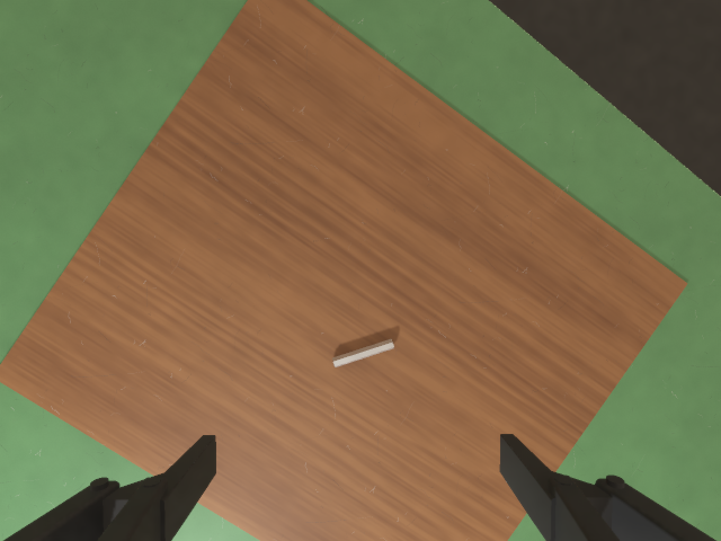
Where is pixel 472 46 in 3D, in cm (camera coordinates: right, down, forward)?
(8.5, -17.0, 29.7)

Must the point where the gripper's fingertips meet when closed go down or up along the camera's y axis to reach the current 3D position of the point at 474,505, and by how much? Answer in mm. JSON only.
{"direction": "down", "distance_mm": 119}

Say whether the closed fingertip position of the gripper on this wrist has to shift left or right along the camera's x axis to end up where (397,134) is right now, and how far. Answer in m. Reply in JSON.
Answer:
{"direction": "right", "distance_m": 0.028}

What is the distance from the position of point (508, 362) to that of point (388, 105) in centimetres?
22.0

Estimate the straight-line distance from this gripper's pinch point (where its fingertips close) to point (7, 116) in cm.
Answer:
33.8

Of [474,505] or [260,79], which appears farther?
[474,505]

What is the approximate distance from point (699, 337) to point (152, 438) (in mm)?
442

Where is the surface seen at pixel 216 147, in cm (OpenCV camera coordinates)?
(-10.6, -9.1, 28.9)

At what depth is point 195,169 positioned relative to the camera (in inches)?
11.38

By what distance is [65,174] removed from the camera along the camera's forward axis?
0.937 ft

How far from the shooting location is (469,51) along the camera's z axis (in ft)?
0.97

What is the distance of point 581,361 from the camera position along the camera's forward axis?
31.4cm

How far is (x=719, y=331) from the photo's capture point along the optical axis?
32.1 centimetres

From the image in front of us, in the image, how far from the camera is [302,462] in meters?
0.30

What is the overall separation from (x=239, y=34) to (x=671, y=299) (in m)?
0.39

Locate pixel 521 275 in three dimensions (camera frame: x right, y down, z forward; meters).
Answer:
(0.126, 0.004, 0.307)

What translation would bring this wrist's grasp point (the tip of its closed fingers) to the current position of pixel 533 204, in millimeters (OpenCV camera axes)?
(136, -122, 155)

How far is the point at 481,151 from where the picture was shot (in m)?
0.30

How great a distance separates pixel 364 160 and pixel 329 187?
1.32 inches

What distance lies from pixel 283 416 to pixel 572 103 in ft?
1.08

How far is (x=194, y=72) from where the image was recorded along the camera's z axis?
28.7 cm

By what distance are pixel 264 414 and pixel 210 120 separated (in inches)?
8.85

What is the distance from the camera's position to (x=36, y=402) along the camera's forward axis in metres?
0.29
